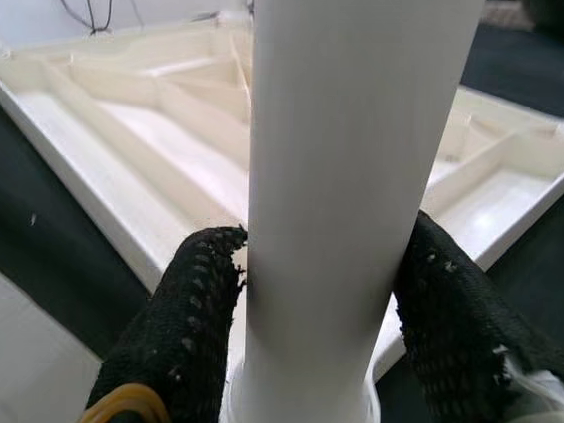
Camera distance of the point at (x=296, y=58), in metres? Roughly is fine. 0.06 metres from the camera.
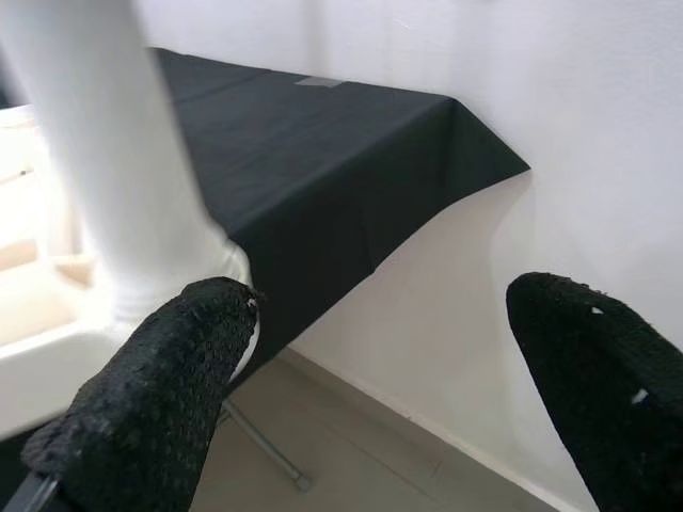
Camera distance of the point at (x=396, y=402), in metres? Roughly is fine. 0.88 metres from the camera.
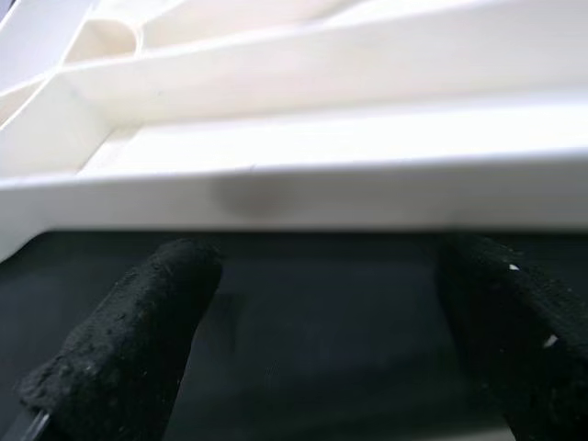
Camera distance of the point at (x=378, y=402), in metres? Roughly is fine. 0.09 metres from the camera.
